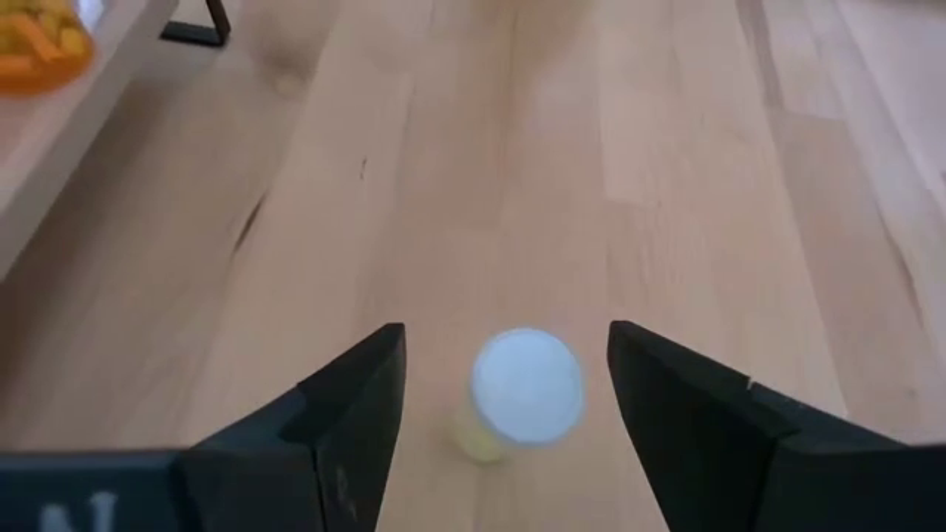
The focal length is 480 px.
hand-cam up/down offset from the gripper's centerline to the yellow bottle = 0.8 cm down
estimated depth of the yellow bottle = 10.5 cm
